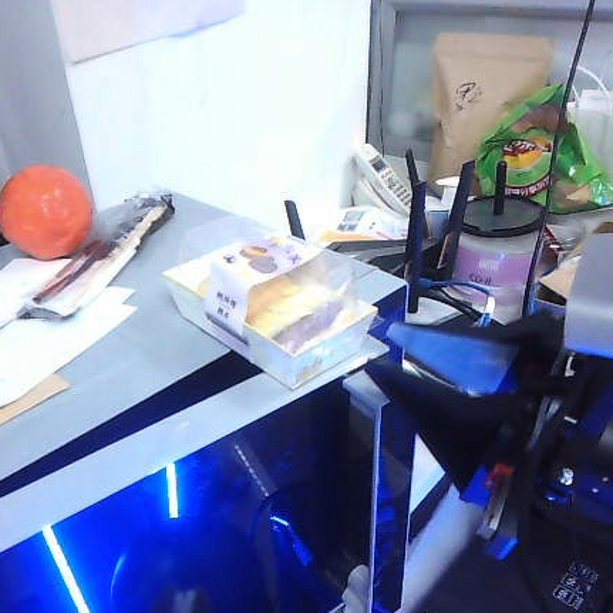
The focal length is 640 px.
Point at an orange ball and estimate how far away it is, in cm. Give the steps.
Location: (43, 202)
Edges: (20, 247), (71, 173)
Span in pixels = √((71 - 20)² + (247 - 173)²) = 90 px
Real span ≈ 7.5 cm
Distance = focal length · real span / span in pixels = 640 · 7.5 / 90 = 53.3 cm
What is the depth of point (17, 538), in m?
0.312
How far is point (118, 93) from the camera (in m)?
0.773
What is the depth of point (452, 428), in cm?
33.5
